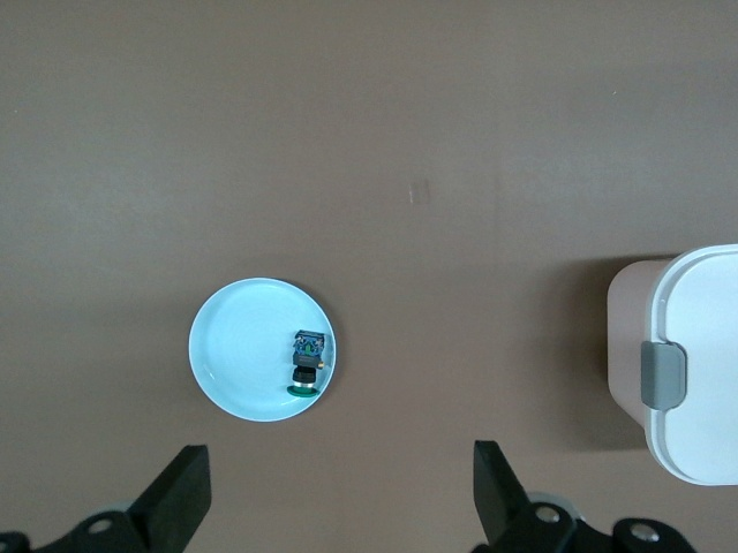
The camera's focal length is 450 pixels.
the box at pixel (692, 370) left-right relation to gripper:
right
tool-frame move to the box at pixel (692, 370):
right: 30.9 cm, down: 4.3 cm, forward: 24.8 cm
